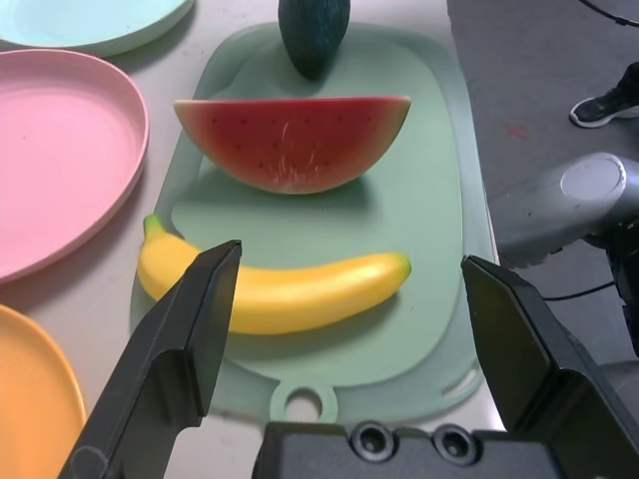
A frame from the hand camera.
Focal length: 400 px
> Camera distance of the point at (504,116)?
Roughly 1.272 metres.
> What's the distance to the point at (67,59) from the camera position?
Roughly 0.278 metres.
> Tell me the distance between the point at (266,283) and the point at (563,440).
Roughly 0.137 metres.
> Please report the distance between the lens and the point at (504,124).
Roughly 1.256 metres.
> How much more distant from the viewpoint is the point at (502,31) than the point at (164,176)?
Roughly 1.227 metres.
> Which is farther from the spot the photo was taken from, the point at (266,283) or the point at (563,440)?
The point at (266,283).
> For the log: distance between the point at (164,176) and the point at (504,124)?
Roughly 1.260 metres.
